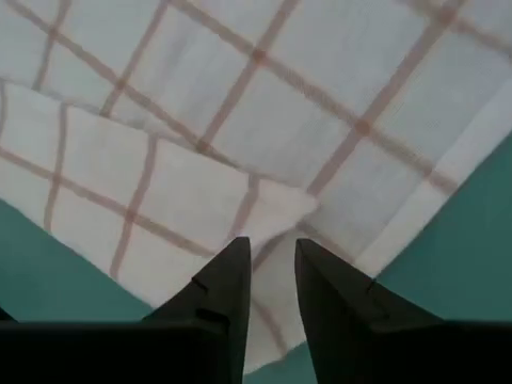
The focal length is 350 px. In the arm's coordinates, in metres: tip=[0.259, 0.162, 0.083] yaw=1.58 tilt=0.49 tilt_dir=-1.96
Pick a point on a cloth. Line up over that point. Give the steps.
Cloth: pixel (355, 97)
Going straight down, the gripper lands at: (323, 211)
Gap right in the picture ≈ 0.011 m
Gap up in the picture ≈ 0.053 m
Picture right, in the arm's axes = (cos(yaw), sin(yaw)) = (cos(1.58), sin(1.58)) = (-0.009, 1.000)
Picture up, in the arm's axes = (-sin(yaw), cos(yaw)) = (-1.000, -0.009)
Move = gap right × picture right + gap up × picture up = 0.011 × (-0.009, 1.000) + 0.053 × (-1.000, -0.009) = (-0.053, 0.011) m
Target = tip + move = (0.259, 0.162) + (-0.053, 0.011) = (0.206, 0.173) m
Length of the move = √((-0.053)² + 0.011²) = 0.054 m
Already lined up (within 0.02 m)? 0.054 ≥ 0.02, so no
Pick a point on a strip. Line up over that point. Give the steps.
Strip: pixel (152, 153)
Going straight down, the gripper lands at: (323, 211)
Gap right in the picture ≈ -0.095 m
Gap up in the picture ≈ 0.025 m
Picture right, in the arm's axes = (cos(yaw), sin(yaw)) = (cos(1.58), sin(1.58)) = (-0.009, 1.000)
Picture up, in the arm's axes = (-sin(yaw), cos(yaw)) = (-1.000, -0.009)
Move = gap right × picture right + gap up × picture up = -0.095 × (-0.009, 1.000) + 0.025 × (-1.000, -0.009) = (-0.024, -0.095) m
Target = tip + move = (0.259, 0.162) + (-0.024, -0.095) = (0.235, 0.067) m
Length of the move = √((-0.024)² + (-0.095)²) = 0.098 m
Already lined up (within 0.02 m)? 0.098 ≥ 0.02, so no
